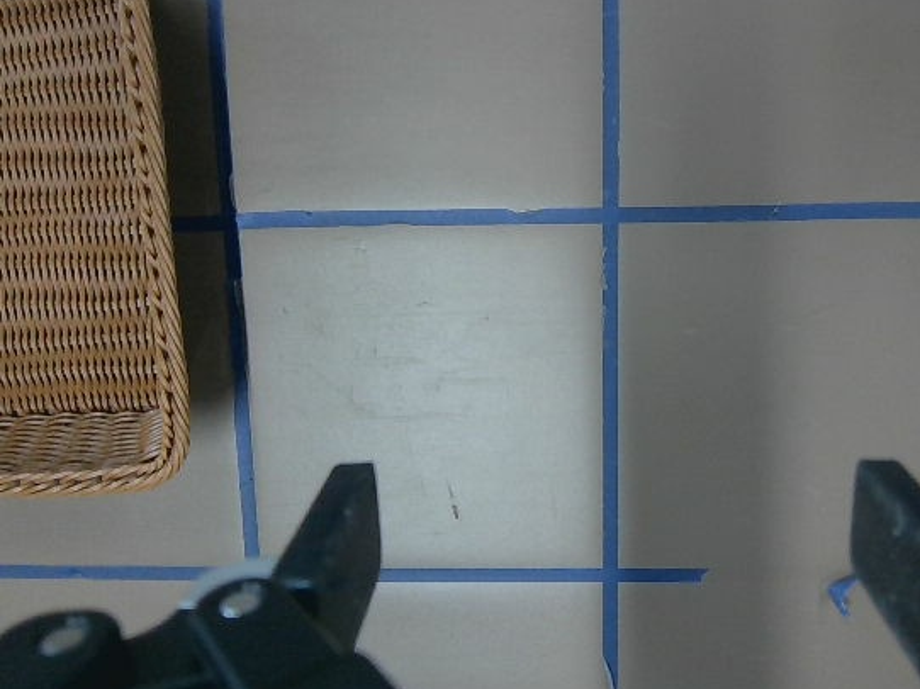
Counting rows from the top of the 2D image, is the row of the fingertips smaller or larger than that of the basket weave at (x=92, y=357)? larger
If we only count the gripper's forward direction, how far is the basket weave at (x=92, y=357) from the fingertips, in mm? 315
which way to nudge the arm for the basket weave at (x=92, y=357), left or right left
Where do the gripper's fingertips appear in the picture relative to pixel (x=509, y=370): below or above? below
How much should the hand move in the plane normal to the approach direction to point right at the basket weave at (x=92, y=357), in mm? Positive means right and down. (-305, 72)
